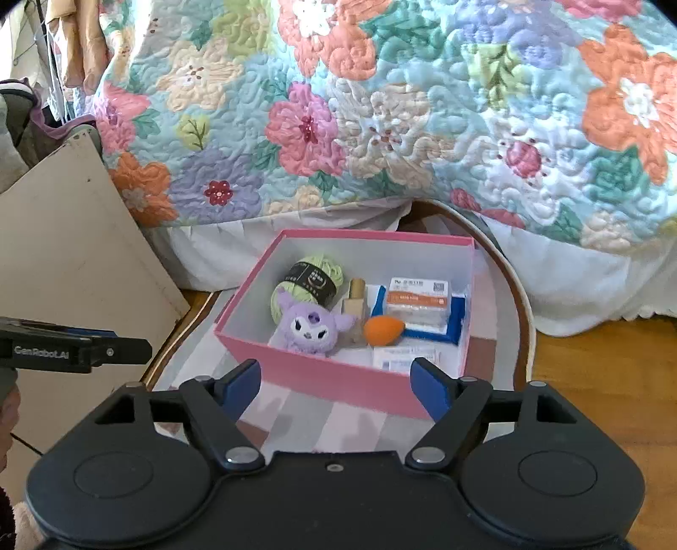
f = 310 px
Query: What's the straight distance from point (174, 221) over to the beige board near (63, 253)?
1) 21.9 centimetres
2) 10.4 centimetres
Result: 1)
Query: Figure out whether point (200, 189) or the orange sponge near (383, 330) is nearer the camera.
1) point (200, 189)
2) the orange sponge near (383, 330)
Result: 2)
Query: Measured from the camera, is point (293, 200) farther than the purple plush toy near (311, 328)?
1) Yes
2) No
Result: 1)
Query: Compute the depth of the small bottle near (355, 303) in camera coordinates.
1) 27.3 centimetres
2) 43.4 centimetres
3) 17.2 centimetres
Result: 2)
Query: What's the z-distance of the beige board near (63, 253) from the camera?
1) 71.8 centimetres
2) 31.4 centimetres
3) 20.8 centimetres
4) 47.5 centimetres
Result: 2)
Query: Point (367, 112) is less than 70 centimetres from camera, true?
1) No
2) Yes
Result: 2)
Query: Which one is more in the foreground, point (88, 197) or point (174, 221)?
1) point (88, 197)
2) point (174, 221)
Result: 1)
